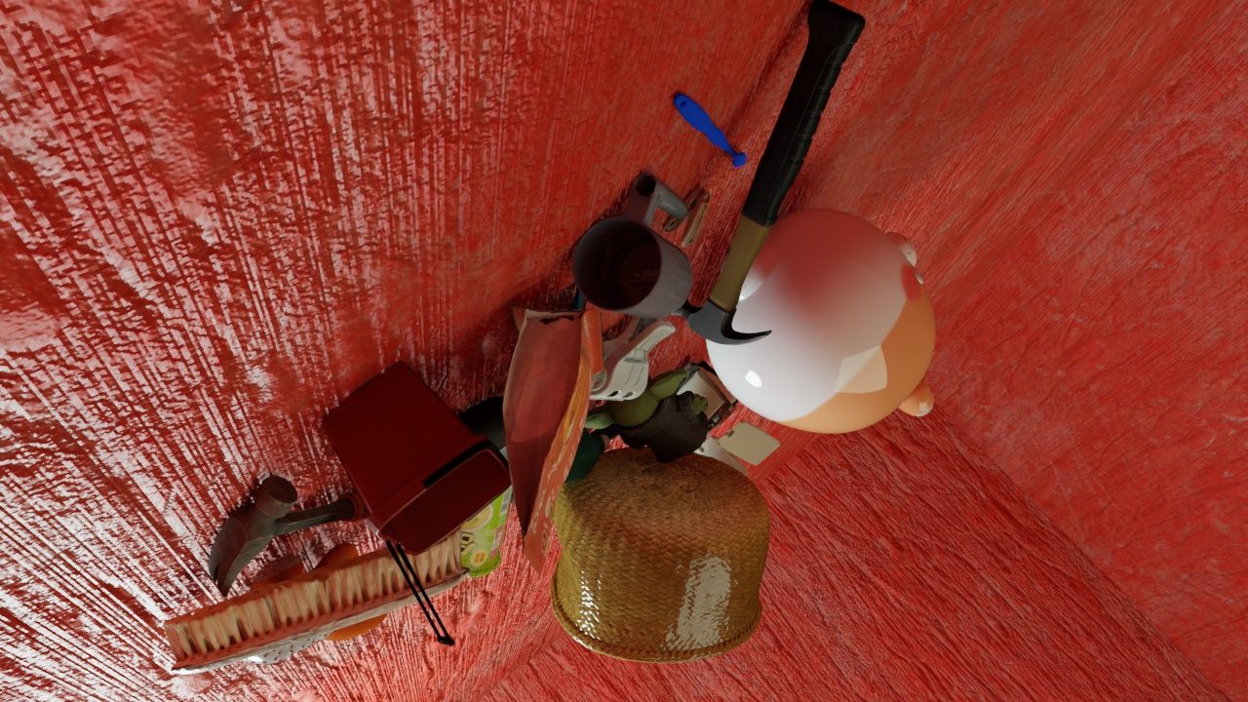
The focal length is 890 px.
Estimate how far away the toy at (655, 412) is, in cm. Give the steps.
Edges: (586, 427), (688, 373)
Physical size ≈ 15.4 cm
Apparent size = √((688 − 586)² + (427 − 373)²) = 115 px
Distance from the camera = focal length × physical size ÷ apparent size = 890 × 15.4 ÷ 115 = 119.2 cm
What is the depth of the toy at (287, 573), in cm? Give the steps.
Edges: (247, 659), (386, 616)
Physical size ≈ 15.3 cm
Apparent size = √((386 − 247)² + (659 − 616)²) = 145 px
Distance from the camera = focal length × physical size ÷ apparent size = 890 × 15.3 ÷ 145 = 93.9 cm
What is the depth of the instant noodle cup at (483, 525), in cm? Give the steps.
Edges: (509, 484), (493, 571)
Physical size ≈ 9.2 cm
Apparent size = √((509 − 493)² + (571 − 484)²) = 88 px
Distance from the camera = focal length × physical size ÷ apparent size = 890 × 9.2 ÷ 88 = 93.0 cm
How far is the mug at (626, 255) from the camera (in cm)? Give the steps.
Edges: (642, 173), (641, 318)
Physical size ≈ 13.3 cm
Apparent size = √((642 − 641)² + (318 − 173)²) = 145 px
Distance from the camera = focal length × physical size ÷ apparent size = 890 × 13.3 ÷ 145 = 81.6 cm
